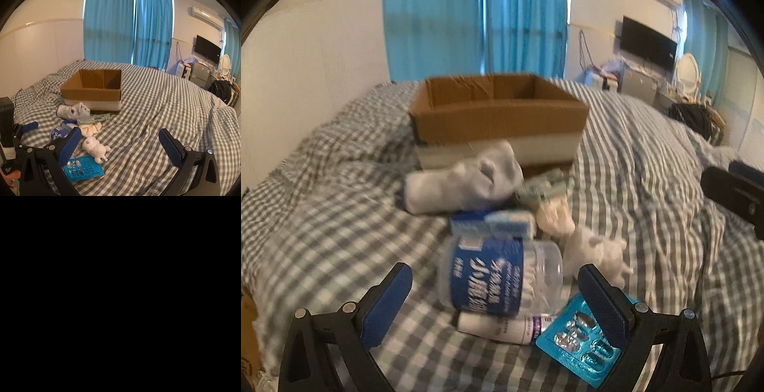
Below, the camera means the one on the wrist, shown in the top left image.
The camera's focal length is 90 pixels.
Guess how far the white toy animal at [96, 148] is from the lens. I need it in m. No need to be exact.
Around 0.20 m
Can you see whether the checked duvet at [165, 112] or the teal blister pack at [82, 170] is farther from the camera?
The checked duvet
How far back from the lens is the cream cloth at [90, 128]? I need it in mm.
Around 243 mm
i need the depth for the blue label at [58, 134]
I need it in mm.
Around 198 mm
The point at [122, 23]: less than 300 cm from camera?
Yes
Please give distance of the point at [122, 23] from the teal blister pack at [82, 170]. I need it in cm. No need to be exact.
Around 199 cm
